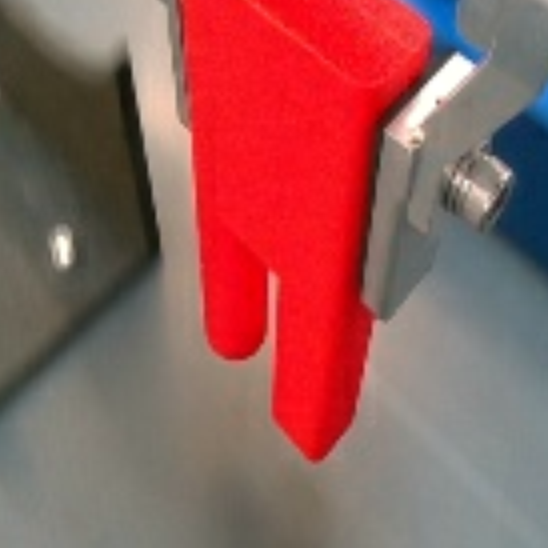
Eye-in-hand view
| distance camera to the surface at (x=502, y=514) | 20 cm |
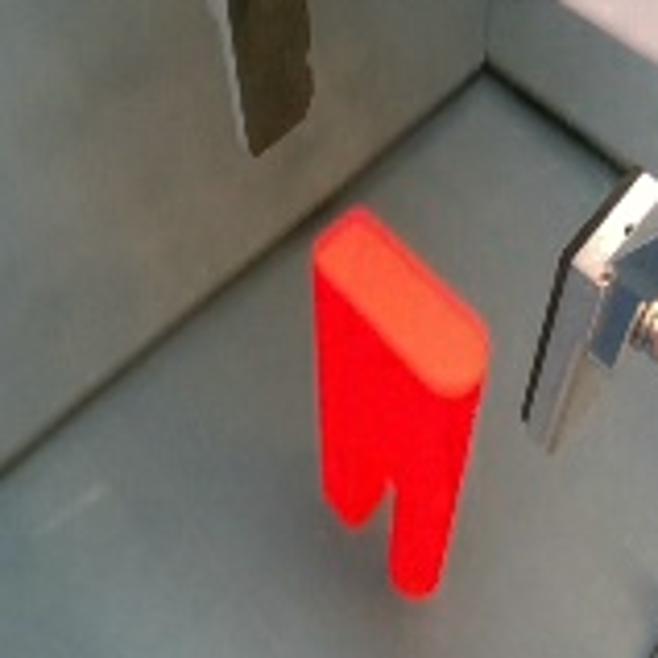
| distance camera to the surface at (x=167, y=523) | 25 cm |
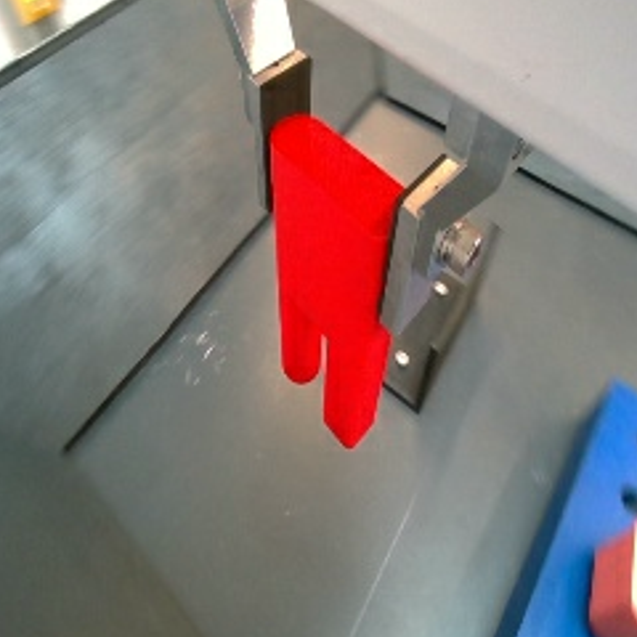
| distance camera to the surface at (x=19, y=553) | 26 cm |
